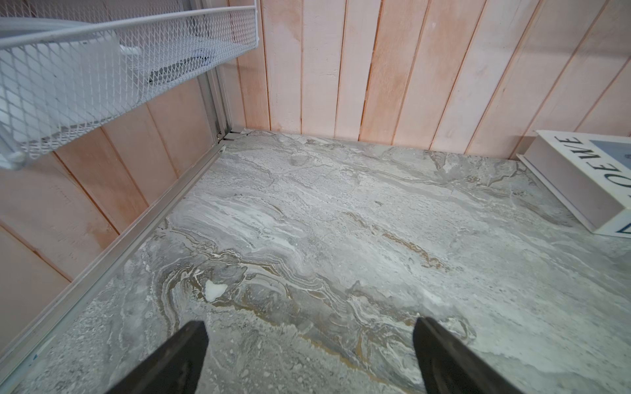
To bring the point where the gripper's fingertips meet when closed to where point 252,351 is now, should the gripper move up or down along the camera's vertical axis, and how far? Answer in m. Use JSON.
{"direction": "down", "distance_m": 0.057}

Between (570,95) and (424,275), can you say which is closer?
(424,275)

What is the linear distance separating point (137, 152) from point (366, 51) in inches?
14.72

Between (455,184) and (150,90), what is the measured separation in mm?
373

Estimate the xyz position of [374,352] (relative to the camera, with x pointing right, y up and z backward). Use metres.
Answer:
(0.050, -0.109, -0.171)

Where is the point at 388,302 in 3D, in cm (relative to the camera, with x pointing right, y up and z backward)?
(7.0, -8.5, -19.9)

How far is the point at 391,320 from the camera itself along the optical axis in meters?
0.19

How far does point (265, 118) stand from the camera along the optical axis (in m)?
0.45

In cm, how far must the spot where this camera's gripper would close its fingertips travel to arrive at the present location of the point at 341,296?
11.4

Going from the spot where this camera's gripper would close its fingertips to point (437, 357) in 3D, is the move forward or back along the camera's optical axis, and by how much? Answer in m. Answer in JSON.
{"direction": "back", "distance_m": 0.018}

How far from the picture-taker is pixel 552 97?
1.115 ft

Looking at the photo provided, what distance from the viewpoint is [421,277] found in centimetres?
21.7

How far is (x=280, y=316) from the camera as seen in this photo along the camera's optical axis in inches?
7.42

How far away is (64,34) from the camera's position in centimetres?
11.6

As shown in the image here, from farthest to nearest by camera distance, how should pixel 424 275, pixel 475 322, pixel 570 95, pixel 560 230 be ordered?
pixel 570 95 > pixel 560 230 > pixel 424 275 > pixel 475 322

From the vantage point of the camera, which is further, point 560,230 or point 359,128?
point 359,128

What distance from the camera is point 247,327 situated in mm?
182

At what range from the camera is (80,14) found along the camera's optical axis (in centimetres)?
21.8

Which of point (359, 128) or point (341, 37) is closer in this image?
point (341, 37)

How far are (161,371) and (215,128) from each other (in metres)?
0.44

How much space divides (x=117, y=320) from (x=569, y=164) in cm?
53.9

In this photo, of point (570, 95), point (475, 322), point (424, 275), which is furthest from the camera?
point (570, 95)

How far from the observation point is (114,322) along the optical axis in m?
0.18

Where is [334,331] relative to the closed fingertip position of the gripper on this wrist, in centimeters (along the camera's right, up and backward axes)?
(2.0, -4.9, -8.6)

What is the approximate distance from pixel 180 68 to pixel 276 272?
0.667 feet

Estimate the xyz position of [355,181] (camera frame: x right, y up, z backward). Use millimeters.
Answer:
(66, 28, -322)

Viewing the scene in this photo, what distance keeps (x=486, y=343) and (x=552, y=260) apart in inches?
5.39
